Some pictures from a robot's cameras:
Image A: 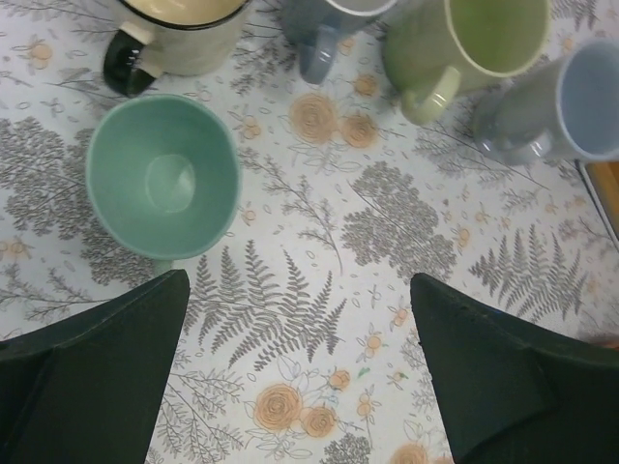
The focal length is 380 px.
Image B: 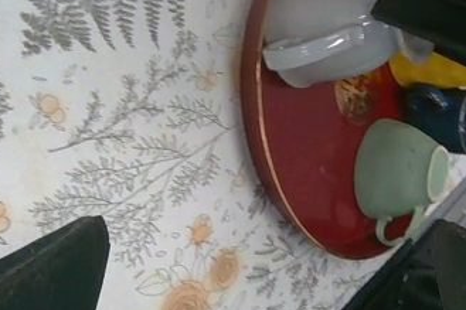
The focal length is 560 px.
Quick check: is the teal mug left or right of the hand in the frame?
right
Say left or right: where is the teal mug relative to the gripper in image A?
left
